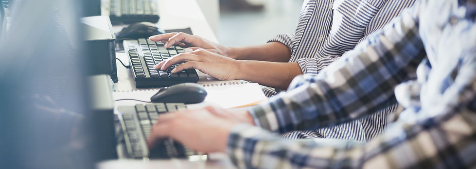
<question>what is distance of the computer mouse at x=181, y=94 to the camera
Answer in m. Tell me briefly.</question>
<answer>About 1.28 meters.</answer>
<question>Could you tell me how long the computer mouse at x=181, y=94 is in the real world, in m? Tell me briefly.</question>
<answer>0.10 meters.</answer>
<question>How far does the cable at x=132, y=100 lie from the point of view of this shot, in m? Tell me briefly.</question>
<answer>Around 1.33 meters.</answer>
